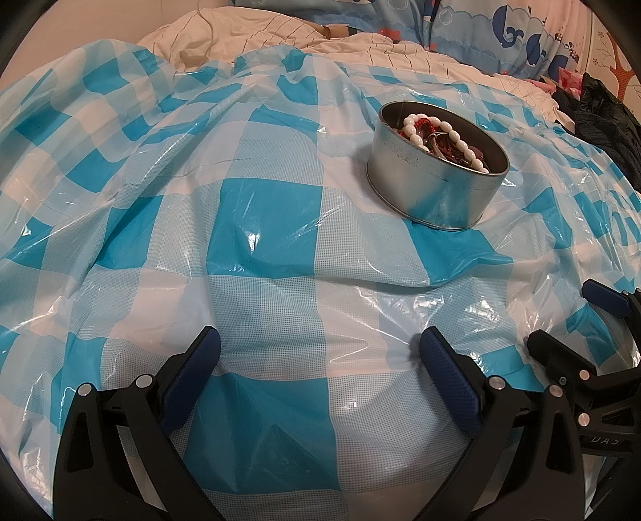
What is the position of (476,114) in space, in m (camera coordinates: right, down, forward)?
(0.242, -0.227, 0.272)

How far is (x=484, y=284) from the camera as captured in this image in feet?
0.386

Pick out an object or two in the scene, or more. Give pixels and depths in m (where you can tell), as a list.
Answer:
- blue-and-white checked plastic sheet (265, 224): 0.122 m
- white bead bracelet (440, 134)
- round silver tin (436, 188): 0.125 m

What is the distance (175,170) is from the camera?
14.4cm

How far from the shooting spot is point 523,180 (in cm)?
16.8

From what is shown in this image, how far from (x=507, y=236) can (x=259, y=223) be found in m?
0.153

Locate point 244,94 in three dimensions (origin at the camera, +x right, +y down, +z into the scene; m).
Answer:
(-0.060, -0.137, 0.163)

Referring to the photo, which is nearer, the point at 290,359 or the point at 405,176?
the point at 290,359

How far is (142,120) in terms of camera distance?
228 millimetres

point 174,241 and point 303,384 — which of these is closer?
point 303,384

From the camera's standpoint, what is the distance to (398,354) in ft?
0.348

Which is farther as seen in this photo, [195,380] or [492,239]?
[492,239]

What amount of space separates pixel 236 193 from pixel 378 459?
5.69 inches

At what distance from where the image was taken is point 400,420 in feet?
0.279

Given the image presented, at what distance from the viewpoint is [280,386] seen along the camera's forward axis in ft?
0.311

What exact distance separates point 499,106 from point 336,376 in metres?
0.563

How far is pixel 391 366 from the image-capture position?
10.2 centimetres

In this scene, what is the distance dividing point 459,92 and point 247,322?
0.434 meters
